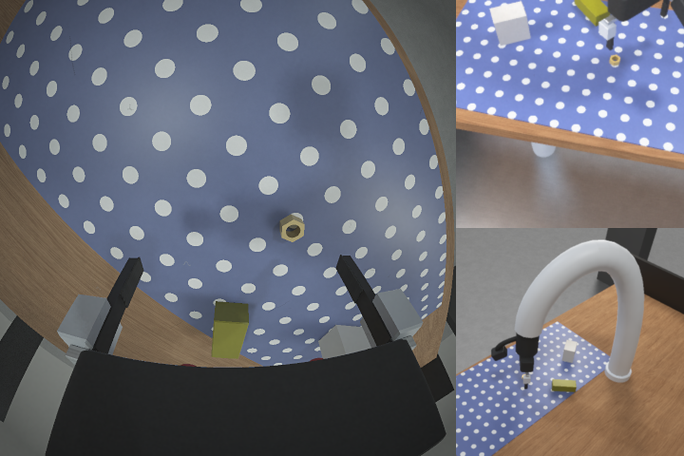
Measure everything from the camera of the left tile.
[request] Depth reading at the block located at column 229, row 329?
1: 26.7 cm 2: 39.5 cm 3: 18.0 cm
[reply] 3
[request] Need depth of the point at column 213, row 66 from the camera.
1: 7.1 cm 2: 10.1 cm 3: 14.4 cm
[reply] 2
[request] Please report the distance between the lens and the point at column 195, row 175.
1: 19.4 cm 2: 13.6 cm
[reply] 2
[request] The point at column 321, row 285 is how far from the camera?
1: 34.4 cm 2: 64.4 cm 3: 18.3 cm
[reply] 3
